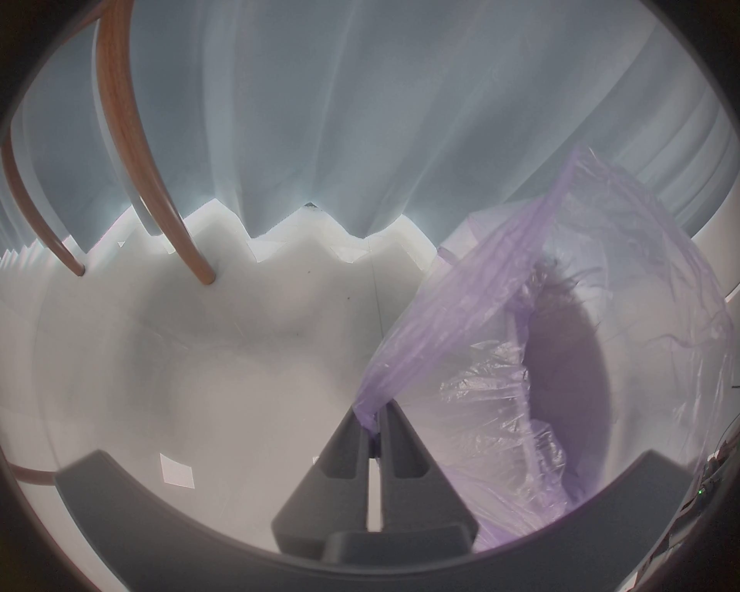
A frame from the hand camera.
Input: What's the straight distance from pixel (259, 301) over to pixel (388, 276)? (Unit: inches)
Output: 9.4 inches
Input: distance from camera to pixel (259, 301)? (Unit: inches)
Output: 11.3 inches
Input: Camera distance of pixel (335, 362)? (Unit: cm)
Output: 28.4 centimeters
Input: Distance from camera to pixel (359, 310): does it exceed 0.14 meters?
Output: yes
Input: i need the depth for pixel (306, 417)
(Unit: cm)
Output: 23.4 centimeters
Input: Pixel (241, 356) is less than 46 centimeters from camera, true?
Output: yes
